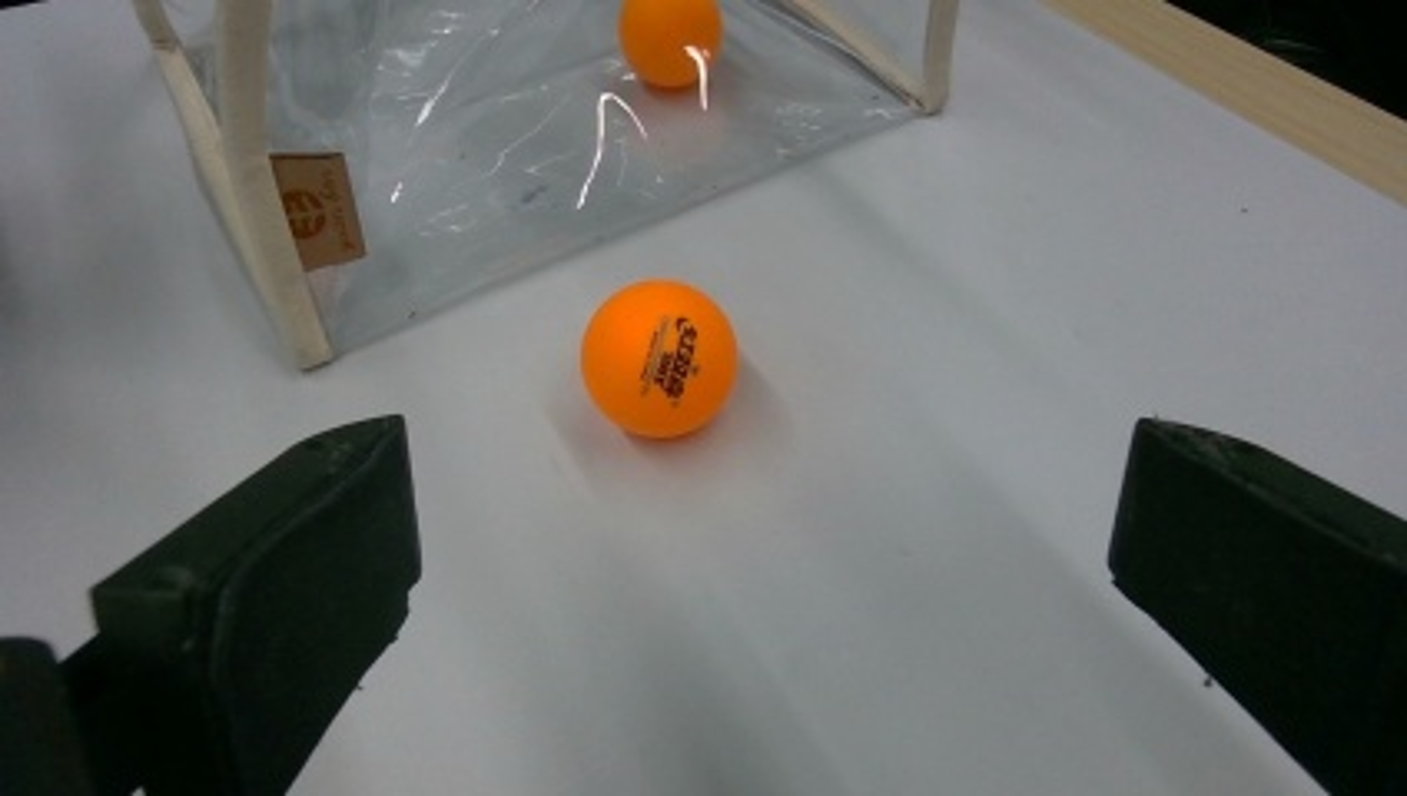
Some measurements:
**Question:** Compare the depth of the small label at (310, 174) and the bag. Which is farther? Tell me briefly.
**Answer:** The bag, I'd say.

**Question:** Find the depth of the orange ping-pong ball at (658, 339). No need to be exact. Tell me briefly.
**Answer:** That's 7 inches.

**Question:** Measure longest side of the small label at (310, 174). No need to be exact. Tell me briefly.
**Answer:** Maybe 1 inch.

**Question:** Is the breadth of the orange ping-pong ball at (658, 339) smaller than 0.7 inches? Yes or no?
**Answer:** No

